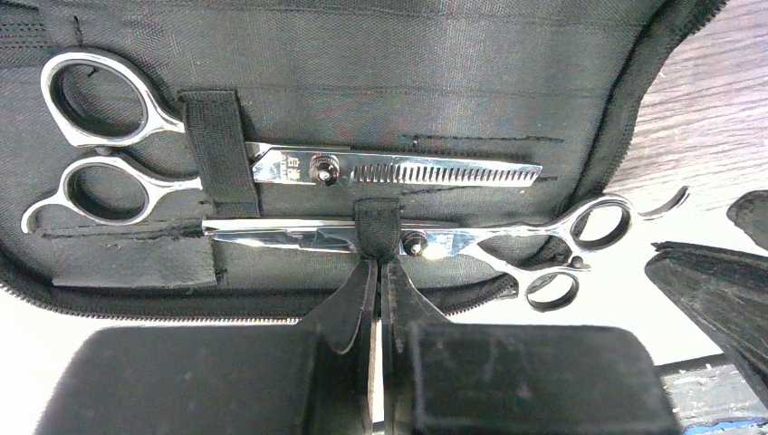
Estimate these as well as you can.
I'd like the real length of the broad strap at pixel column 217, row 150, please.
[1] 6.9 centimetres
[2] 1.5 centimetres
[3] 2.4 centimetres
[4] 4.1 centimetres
[4] 4.1 centimetres
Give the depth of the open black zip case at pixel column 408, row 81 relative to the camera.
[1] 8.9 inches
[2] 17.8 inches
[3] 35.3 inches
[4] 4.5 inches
[4] 4.5 inches
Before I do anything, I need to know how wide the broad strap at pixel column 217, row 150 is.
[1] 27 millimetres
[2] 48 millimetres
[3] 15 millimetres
[3] 15 millimetres
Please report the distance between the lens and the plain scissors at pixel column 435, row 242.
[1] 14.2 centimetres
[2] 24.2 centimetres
[1] 14.2 centimetres
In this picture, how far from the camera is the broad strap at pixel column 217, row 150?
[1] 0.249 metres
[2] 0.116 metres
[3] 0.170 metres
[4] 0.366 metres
[2] 0.116 metres
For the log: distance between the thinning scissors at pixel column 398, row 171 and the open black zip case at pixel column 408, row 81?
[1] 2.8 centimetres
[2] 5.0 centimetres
[1] 2.8 centimetres
